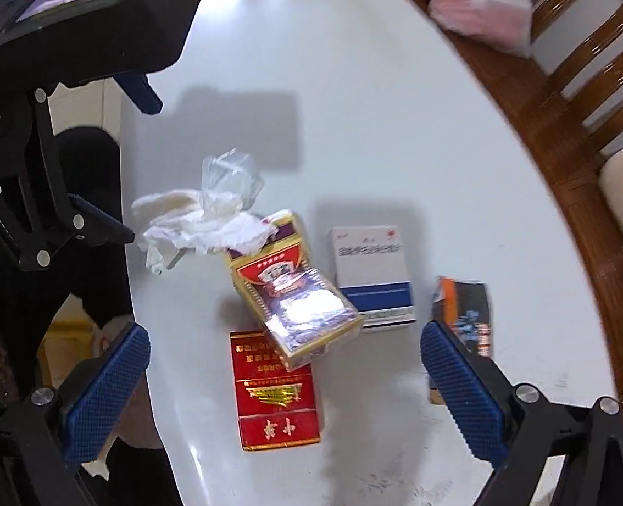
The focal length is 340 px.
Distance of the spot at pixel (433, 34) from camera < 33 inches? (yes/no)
Yes.
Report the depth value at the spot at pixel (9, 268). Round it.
Approximately 13 inches.
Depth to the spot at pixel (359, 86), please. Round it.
I'd say 14 inches.
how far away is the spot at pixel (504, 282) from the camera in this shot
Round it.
Approximately 12 inches.
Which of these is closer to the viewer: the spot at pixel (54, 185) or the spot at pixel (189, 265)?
The spot at pixel (54, 185) is closer.
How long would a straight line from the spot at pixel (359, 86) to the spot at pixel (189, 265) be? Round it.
~11 inches
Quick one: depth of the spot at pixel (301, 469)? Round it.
9 inches or so.
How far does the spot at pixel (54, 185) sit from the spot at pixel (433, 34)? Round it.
The distance is about 21 inches.
